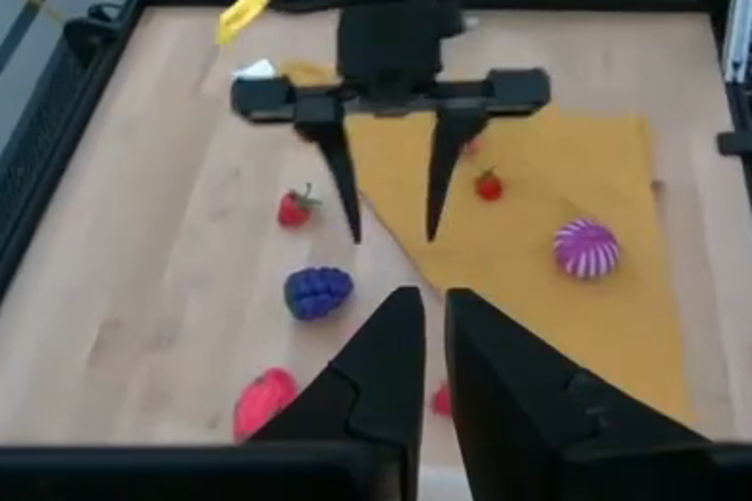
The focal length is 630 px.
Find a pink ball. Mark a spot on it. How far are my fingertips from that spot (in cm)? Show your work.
Where the fingertips would meet: at (436, 320), depth ≈ 11.0 cm
Pink ball: at (587, 245), depth ≈ 54.4 cm
Forward = object depth - fingertip depth = 54.4 - 11.0 = 43.4 cm
Right of the fingertips ≈ 17.2 cm
Down from the fingertips ≈ 1.1 cm
Total distance = √(forward² + right² + down²) = √(43.4² + 17.2² + 1.1²) = 46.7 cm
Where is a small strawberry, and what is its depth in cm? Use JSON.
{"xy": [486, 184], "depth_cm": 61.6}
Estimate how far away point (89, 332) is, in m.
0.590
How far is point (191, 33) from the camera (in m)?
0.805
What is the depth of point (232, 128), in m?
0.711
